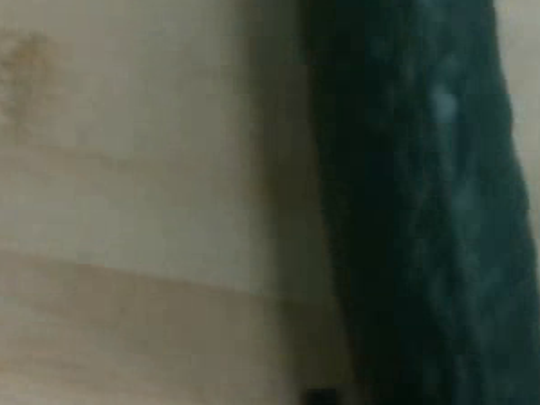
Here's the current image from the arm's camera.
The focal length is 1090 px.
Query: the depth at the spot at pixel (107,145), in millimetres? A rough figure will do. Leave out the unit.
Result: 223
Query: Distance of the cutting board at (29,165) from the lens, in millimetres? A rough figure will do. Leave out the unit.
Result: 223
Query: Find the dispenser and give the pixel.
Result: dispenser not visible
Query: how far apart the spot at pixel (195,136) and the spot at pixel (67,179)
Report lengths in millimetres. A rough figure will do. Leave out the unit.
Result: 27
